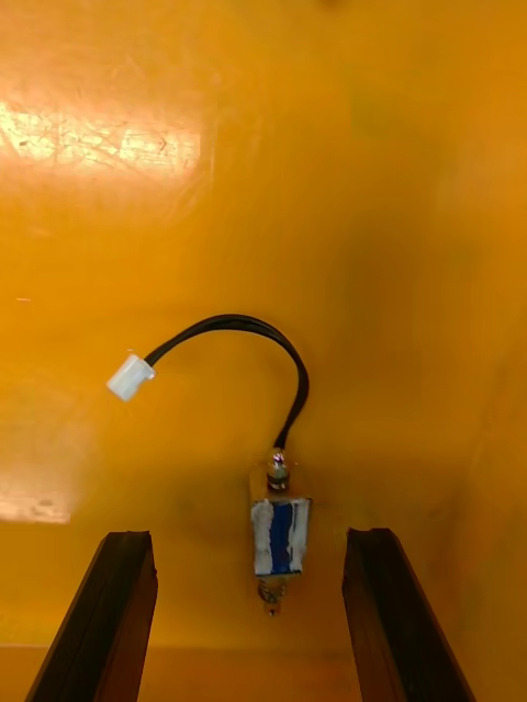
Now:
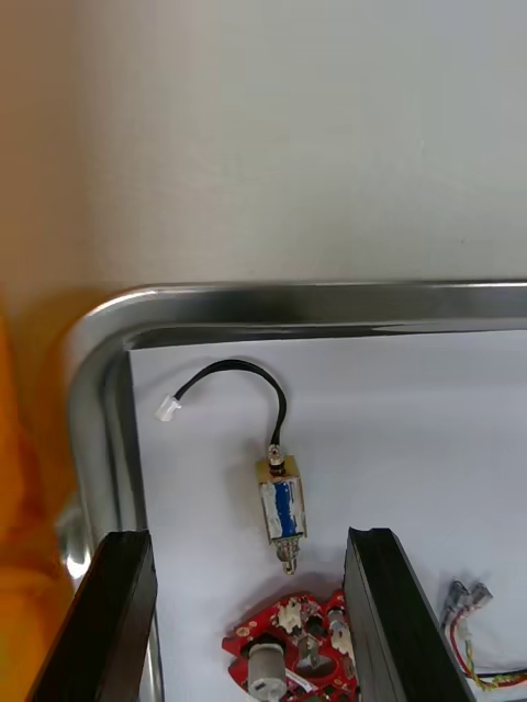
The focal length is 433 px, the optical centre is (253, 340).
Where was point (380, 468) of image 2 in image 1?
out of view
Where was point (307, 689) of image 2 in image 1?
out of view
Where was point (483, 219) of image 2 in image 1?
out of view
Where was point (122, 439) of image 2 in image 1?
out of view
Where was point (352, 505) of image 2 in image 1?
out of view
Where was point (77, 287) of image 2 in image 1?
out of view
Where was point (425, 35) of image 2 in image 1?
out of view
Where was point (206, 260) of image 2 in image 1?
out of view
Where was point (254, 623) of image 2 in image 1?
out of view
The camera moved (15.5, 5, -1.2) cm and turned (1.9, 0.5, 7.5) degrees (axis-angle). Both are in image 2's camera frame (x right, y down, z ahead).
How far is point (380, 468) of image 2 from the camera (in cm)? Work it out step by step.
Match in image 1: out of view, so can't triangulate
Depth by eye ≈ 17.9 cm
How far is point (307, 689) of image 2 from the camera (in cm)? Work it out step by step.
Match in image 1: out of view, so can't triangulate
Depth by eye ≈ 20.3 cm
